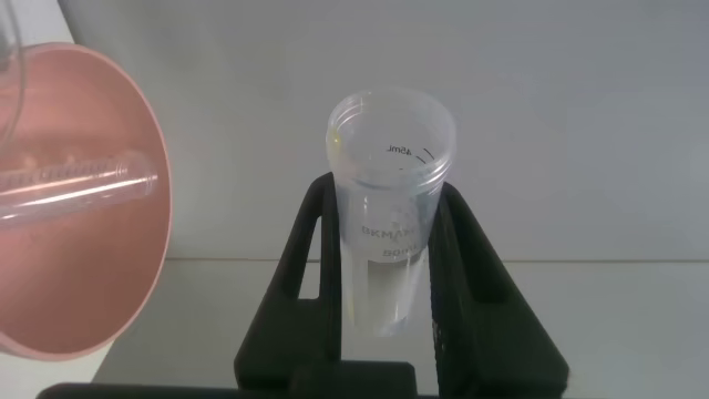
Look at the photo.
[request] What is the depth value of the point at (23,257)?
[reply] 199 millimeters
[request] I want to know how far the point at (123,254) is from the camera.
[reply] 231 millimeters
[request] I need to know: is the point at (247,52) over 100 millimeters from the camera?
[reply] Yes
